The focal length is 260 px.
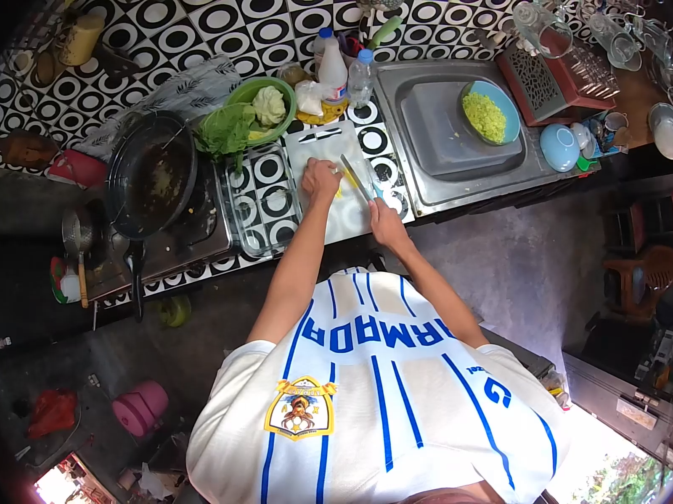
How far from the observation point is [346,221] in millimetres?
691

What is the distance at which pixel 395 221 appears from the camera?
0.580m

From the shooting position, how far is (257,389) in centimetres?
22.9

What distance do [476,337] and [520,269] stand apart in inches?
62.85

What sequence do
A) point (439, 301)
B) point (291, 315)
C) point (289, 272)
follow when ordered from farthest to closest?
1. point (439, 301)
2. point (289, 272)
3. point (291, 315)

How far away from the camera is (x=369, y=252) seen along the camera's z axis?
1.455m

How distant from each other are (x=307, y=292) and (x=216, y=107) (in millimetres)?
643

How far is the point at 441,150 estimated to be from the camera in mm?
648

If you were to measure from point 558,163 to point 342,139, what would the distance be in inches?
32.09

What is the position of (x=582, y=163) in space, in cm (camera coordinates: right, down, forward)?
(102.1, -36.5, 65.3)

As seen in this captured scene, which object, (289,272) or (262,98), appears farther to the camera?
(262,98)

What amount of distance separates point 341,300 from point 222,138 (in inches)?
16.99

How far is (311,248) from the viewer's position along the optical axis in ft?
1.532

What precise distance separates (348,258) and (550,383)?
3.934 ft

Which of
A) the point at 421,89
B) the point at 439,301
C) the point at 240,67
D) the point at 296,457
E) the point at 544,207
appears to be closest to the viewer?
the point at 296,457

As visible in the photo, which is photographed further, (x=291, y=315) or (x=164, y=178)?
(x=164, y=178)

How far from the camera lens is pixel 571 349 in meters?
1.674

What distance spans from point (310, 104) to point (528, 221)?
5.973 ft

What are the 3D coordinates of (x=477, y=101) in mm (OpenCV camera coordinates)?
(399, -431, 568)

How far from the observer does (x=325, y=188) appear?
0.563m

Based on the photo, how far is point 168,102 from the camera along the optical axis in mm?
526

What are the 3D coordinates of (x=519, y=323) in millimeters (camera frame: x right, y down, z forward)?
(1405, 574, 1580)

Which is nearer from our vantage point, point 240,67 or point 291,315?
point 291,315
